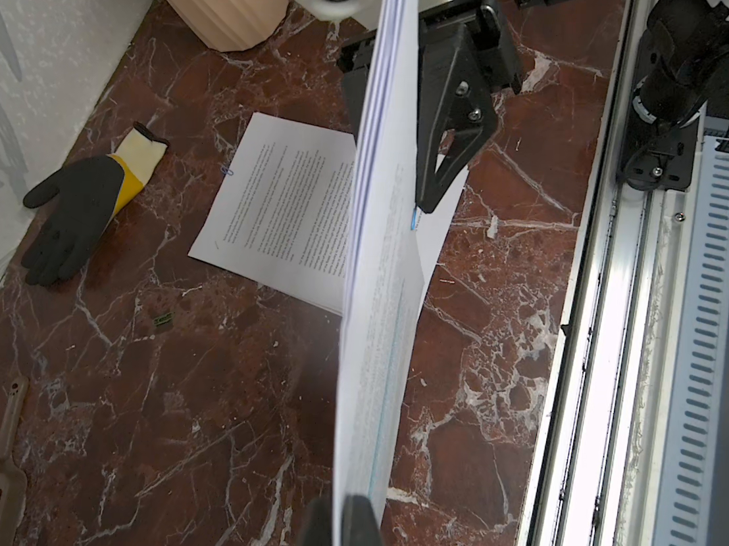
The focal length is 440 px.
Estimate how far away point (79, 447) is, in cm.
51.5
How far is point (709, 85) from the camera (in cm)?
43.0
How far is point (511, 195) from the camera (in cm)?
51.5
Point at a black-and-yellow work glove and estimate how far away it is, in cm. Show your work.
Pixel: (96, 184)
Edges: (25, 267), (136, 124)
Size in pixels = sqrt((136 - 25)^2 + (267 - 124)^2) = 181 px
Real size: about 23.7 cm
Distance from the camera = focal length * real size / size in pixels = 440 * 23.7 / 181 = 57.6 cm
